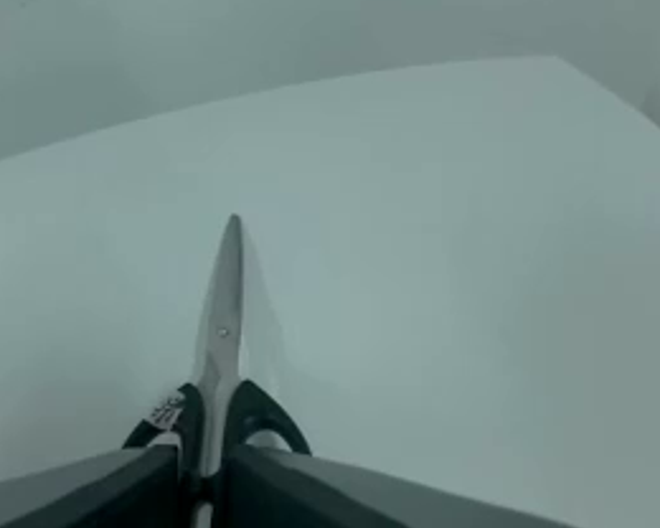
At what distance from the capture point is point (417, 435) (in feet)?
0.46

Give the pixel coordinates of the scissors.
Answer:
[219, 331]

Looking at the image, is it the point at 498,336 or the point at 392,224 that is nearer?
the point at 498,336

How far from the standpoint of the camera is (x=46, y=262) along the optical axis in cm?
20.3

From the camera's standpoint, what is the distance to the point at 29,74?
40.7 cm

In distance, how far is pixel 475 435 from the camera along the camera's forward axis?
5.55 inches

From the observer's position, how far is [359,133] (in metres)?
0.28

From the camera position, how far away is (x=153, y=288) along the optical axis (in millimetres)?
188

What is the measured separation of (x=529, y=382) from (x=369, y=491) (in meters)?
0.10

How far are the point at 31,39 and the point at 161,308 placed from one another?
504mm

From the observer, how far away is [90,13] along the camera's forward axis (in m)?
0.38

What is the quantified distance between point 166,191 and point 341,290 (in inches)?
5.73

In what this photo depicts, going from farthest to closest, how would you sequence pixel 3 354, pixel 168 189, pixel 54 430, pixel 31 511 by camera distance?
pixel 168 189
pixel 3 354
pixel 54 430
pixel 31 511

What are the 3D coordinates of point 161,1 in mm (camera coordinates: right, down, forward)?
(-195, -344, 401)

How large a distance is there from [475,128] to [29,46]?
56.4 centimetres

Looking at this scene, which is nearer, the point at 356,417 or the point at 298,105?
the point at 356,417

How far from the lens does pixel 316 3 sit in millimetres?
454

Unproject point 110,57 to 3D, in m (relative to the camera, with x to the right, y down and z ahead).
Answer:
(-0.285, -0.293, 0.429)
